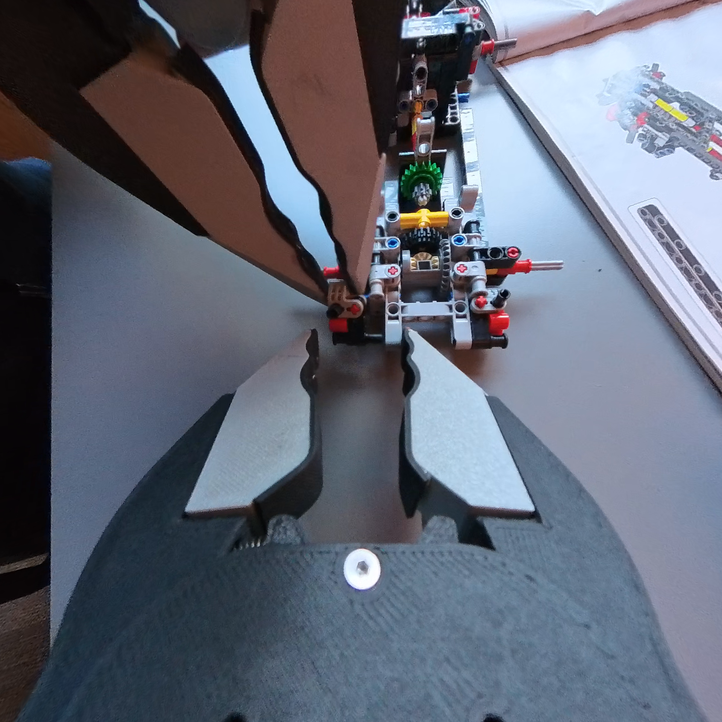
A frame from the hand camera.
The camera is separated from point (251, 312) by 175 mm.
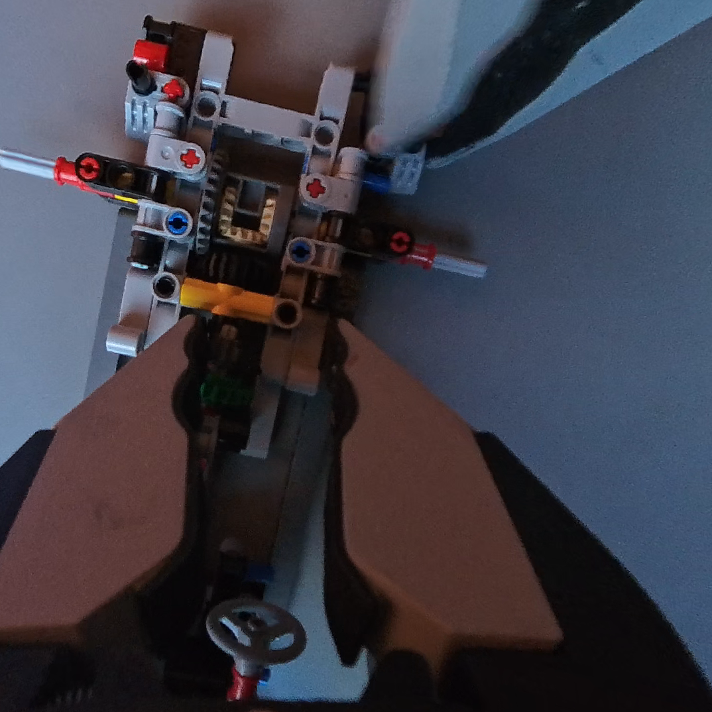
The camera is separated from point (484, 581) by 72 mm.
